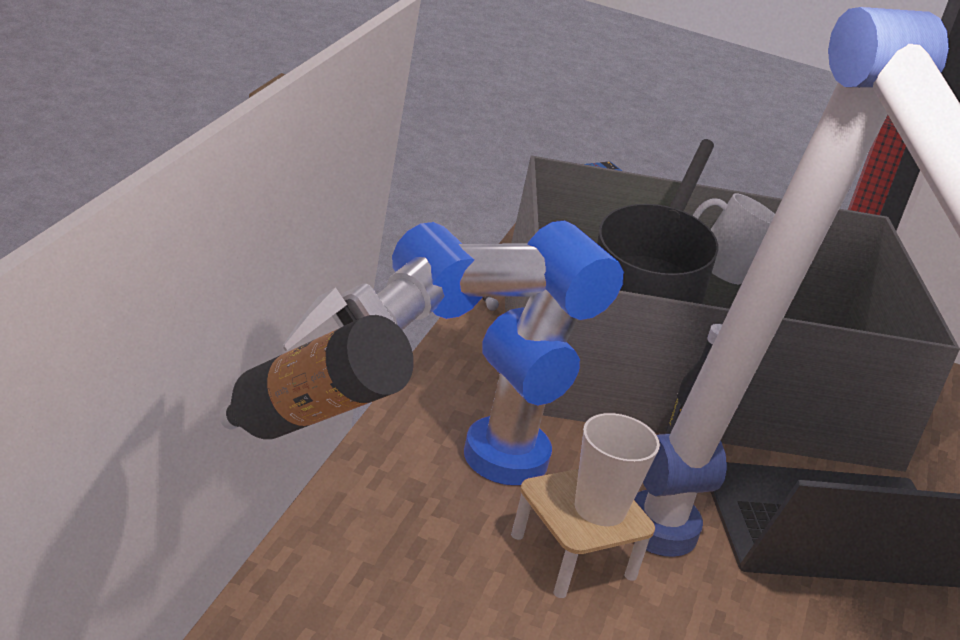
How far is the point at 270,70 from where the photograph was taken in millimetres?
5096

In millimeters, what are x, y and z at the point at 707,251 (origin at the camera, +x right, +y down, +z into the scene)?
(328, -99, 1926)

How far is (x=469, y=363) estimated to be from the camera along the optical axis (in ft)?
6.571

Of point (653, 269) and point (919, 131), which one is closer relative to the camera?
point (919, 131)

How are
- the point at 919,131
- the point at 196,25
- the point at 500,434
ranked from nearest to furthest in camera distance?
the point at 919,131 < the point at 500,434 < the point at 196,25

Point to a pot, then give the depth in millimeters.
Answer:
(664, 242), 1985 millimeters

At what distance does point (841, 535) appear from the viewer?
1.647m

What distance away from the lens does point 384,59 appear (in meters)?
2.238

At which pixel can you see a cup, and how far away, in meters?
(609, 474), 1.554 meters

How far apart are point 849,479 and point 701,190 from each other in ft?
1.763

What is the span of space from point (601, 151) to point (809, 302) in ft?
9.212

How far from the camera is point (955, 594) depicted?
1.749 metres

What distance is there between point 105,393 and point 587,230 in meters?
0.881

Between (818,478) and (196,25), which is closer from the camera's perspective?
(818,478)

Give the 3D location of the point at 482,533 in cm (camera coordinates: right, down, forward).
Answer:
(0.3, 26.9, 168.0)

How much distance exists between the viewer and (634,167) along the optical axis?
4.947 metres

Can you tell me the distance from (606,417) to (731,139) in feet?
12.908

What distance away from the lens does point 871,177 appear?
3.813m

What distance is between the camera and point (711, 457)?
1.660 m
